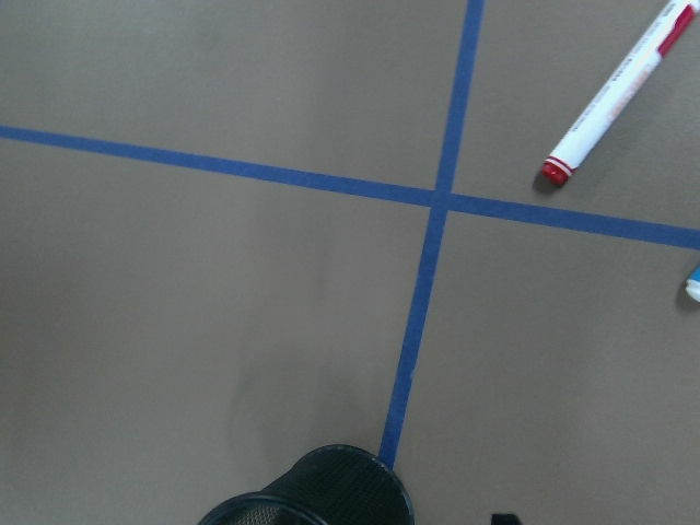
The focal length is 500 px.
Input: What is the true 3D distance from the surface at (x=447, y=124) to the surface at (x=428, y=224)? Use a full sentence.
Output: Measured in 3D, the distance from the surface at (x=447, y=124) to the surface at (x=428, y=224) is 61mm.
Input: What's the distance to the surface at (x=490, y=327) from the camera position? Use a full sentence.
Output: The surface at (x=490, y=327) lies at roughly 281mm from the camera.
Input: Ranking the surface at (x=428, y=224) and the surface at (x=128, y=456) by distance from the camera, which comes out farther? Use a full sentence.
Output: Between the surface at (x=428, y=224) and the surface at (x=128, y=456), the one lying at greater depth is the surface at (x=128, y=456).
Input: Tell me how far it is between the surface at (x=128, y=456) and the surface at (x=268, y=470). Use a full sentence.
Output: Going straight from the surface at (x=128, y=456) to the surface at (x=268, y=470) covers 106mm.
Input: Which one is farther, camera-wise: the surface at (x=10, y=481) or the surface at (x=268, y=470)? Use a full sentence.
Output: Of the surface at (x=10, y=481) and the surface at (x=268, y=470), the camera is farther from the surface at (x=10, y=481).
Input: I want to know how far the surface at (x=447, y=124) is from the camera. Use a full sentence.
Output: The photo places the surface at (x=447, y=124) at a depth of 297mm.
Input: How far into the scene is the surface at (x=238, y=451), counting from the camera? Use a full sentence.
Output: From the lens, the surface at (x=238, y=451) is about 320mm away.
Input: distance the surface at (x=238, y=451) and the surface at (x=10, y=481)
Use a full sentence.
Output: The segment joining the surface at (x=238, y=451) and the surface at (x=10, y=481) has a length of 196mm.
